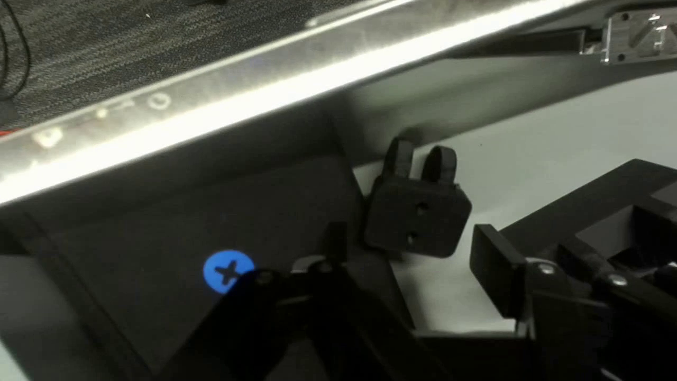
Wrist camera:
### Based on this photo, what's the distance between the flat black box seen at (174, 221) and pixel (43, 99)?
98.7 cm

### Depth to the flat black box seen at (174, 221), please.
14.9 cm

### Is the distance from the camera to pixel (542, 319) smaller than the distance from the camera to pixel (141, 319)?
yes

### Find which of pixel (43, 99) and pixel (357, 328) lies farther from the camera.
pixel (43, 99)

